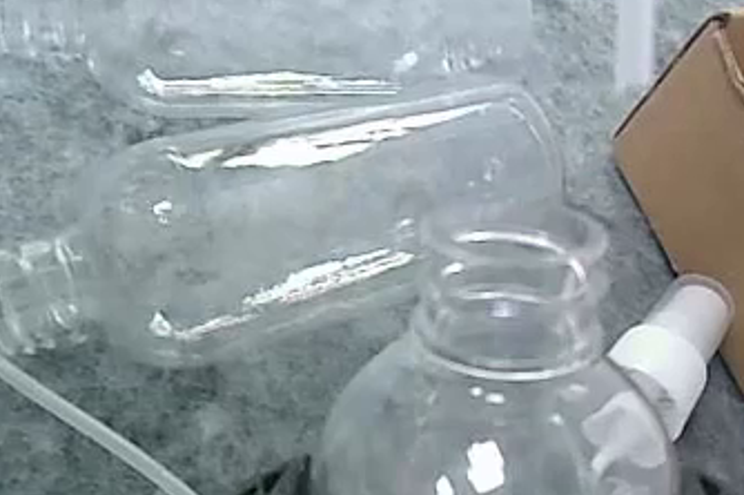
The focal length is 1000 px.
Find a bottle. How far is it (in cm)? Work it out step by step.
Position in the image: (199, 14)
Opposite edges: (1, 14), (531, 14)
Span in pixels = 531 - 1 = 530 px
Actual span ~ 14.6 cm
Depth = focal length * actual span / span in pixels = 1000 * 14.6 / 530 = 27.5 cm
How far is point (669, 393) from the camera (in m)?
0.23
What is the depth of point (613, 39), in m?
0.32
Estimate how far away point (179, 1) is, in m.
0.25
